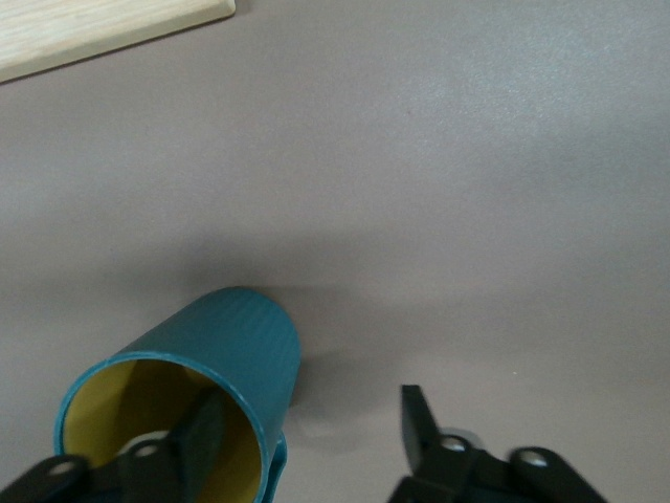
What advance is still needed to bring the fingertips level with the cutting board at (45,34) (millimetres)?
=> 64
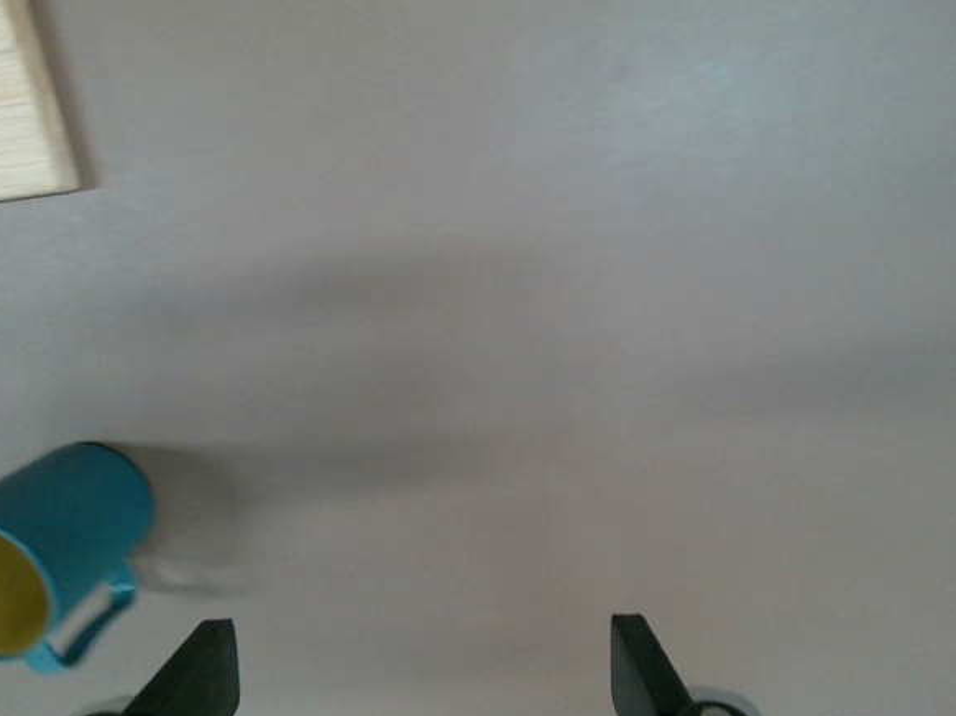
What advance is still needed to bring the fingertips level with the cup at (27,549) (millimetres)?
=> 122
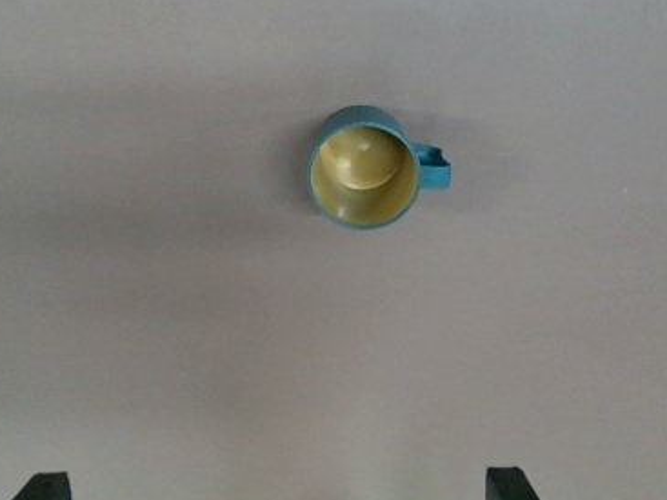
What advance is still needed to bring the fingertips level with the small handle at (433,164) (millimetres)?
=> 422
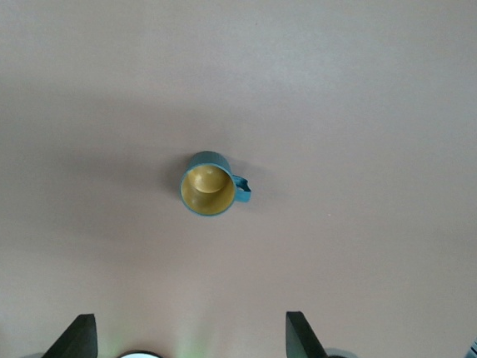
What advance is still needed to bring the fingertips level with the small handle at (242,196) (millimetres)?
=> 329
